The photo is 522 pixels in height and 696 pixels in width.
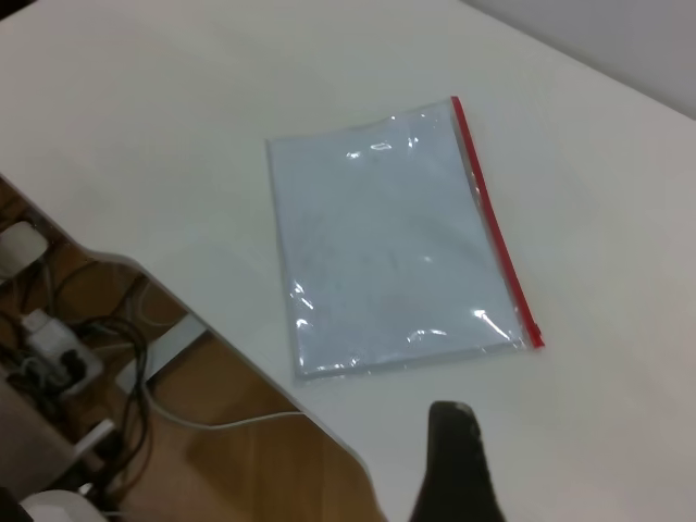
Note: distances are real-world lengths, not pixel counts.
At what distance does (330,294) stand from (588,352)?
0.824 feet

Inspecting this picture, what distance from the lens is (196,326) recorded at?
5.027 feet

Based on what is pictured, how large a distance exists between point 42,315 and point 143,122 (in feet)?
2.759

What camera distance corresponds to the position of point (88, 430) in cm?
142.9

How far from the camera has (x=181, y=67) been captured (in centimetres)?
85.5

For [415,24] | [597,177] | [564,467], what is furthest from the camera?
[415,24]

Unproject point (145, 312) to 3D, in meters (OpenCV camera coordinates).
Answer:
(-0.468, 0.110, 1.579)

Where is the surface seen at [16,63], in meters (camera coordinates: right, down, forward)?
(-0.422, -0.264, 0.867)

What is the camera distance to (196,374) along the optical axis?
1491 millimetres

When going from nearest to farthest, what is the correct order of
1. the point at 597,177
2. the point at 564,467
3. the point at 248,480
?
the point at 564,467, the point at 597,177, the point at 248,480

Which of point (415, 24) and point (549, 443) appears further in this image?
point (415, 24)

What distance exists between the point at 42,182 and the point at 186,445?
2.639 ft

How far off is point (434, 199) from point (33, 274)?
4.162ft

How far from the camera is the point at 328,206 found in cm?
72.3

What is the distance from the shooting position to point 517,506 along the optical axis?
0.546 metres

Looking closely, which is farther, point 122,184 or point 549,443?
point 122,184

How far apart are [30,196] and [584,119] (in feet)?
2.101

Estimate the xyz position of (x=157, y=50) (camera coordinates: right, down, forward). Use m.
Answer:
(-0.242, -0.284, 0.874)

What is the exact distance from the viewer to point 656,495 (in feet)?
1.801

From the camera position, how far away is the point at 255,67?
0.852 m

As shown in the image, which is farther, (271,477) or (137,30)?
(271,477)

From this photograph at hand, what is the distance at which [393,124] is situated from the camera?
0.786 metres

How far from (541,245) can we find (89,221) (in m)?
0.482
